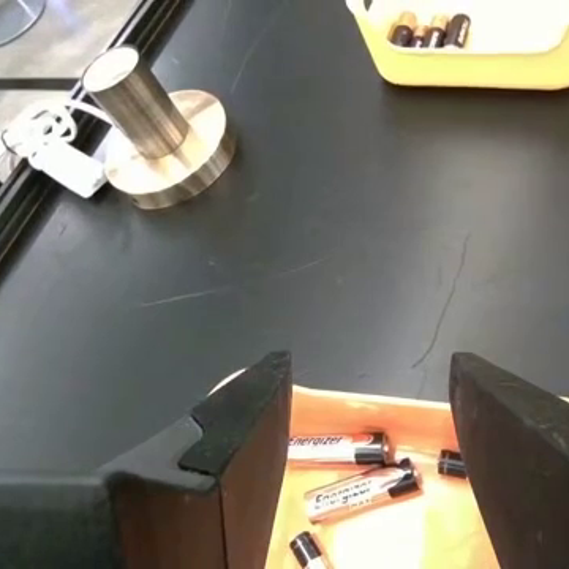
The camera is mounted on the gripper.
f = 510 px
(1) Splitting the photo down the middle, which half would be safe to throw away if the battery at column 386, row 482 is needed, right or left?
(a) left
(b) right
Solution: a
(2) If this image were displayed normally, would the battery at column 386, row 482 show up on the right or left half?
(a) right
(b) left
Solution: a
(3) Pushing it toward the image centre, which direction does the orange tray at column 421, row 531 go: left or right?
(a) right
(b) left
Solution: b
